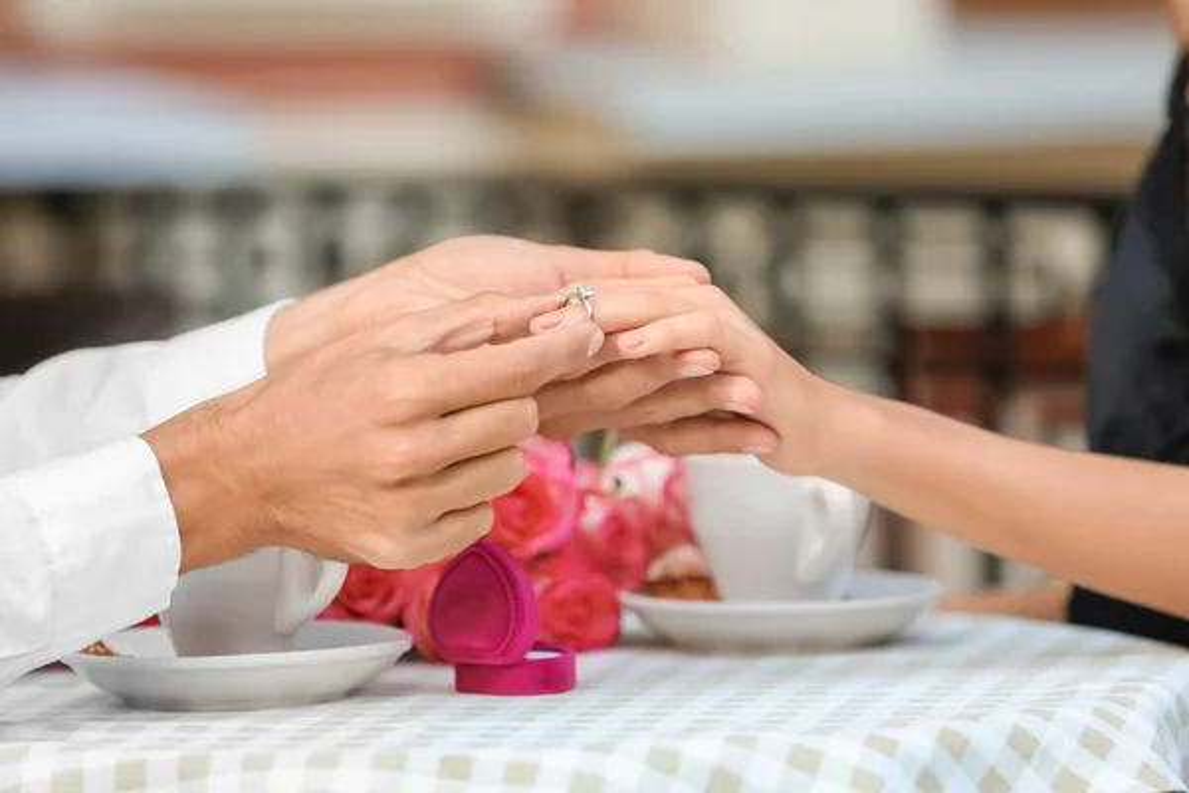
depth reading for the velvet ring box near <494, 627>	1.2 m
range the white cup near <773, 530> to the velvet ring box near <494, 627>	0.2 m
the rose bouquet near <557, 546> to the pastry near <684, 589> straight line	0.1 m
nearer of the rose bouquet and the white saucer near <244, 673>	The white saucer
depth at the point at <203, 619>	1.2 m
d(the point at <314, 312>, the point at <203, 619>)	0.2 m
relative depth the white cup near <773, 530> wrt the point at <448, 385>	0.2 m
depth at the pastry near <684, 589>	1.4 m
